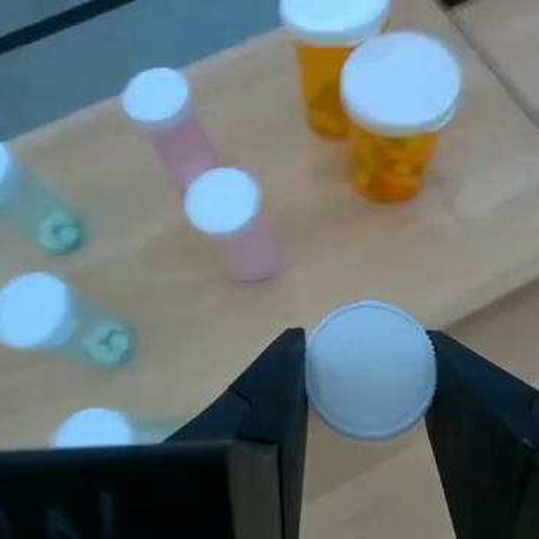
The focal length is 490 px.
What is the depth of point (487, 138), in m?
0.25
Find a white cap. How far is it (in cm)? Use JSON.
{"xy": [370, 352], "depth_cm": 9.8}
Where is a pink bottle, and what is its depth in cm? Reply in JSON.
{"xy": [223, 196], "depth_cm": 17.7}
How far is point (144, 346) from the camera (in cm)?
22.2
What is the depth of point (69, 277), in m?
0.24
